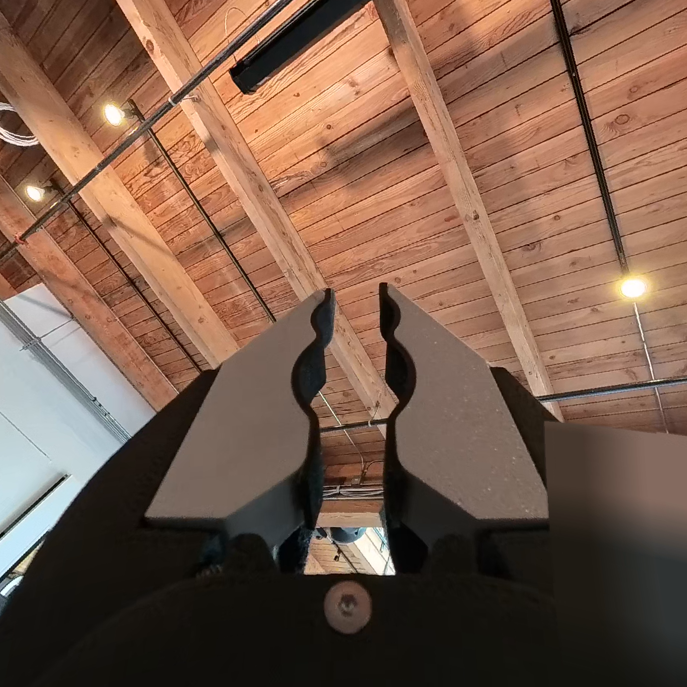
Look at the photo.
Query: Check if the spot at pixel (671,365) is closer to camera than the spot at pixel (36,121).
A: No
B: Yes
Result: B
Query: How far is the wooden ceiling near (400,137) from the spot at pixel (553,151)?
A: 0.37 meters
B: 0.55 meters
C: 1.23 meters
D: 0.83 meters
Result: D
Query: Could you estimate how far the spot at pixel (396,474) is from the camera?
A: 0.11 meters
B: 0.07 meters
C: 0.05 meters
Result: B
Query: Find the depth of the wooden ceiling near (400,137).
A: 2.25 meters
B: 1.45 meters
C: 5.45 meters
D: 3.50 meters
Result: A
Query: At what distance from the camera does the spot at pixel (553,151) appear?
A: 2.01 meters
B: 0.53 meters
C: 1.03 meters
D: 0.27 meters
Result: A
